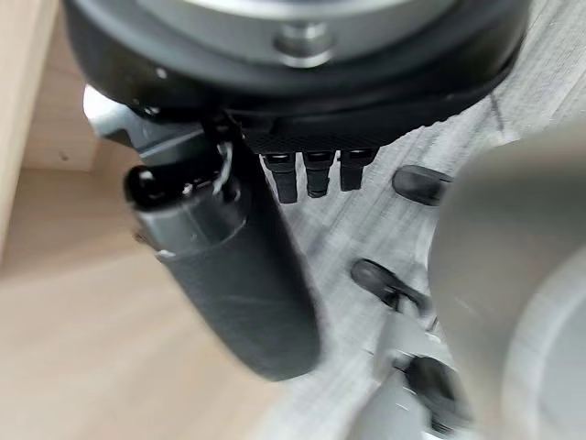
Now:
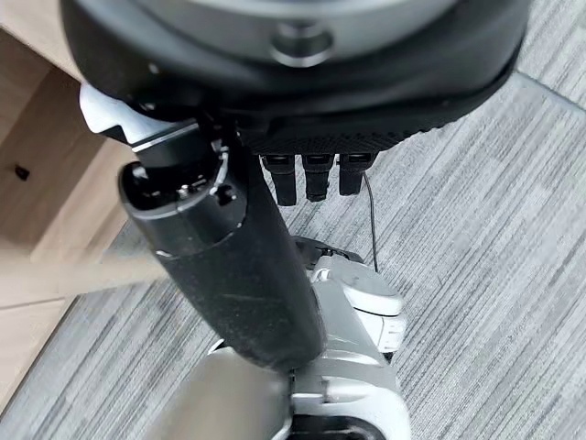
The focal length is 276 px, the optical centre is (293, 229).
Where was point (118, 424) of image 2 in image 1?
hidden
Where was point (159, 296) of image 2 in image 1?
hidden
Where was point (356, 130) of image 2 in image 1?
on the gripper
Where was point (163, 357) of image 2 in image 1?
hidden
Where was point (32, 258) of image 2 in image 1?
hidden
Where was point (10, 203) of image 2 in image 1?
hidden
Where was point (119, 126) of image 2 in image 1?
on the gripper
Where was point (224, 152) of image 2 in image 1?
on the gripper
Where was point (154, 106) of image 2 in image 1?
on the gripper
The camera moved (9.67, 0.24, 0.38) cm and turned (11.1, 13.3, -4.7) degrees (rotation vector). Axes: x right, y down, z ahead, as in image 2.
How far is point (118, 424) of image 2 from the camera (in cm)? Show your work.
In image 1: hidden, so can't triangulate
Estimated depth ≈ 61.1 cm
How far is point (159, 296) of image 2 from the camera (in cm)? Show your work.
In image 1: hidden, so can't triangulate
Estimated depth ≈ 60.2 cm
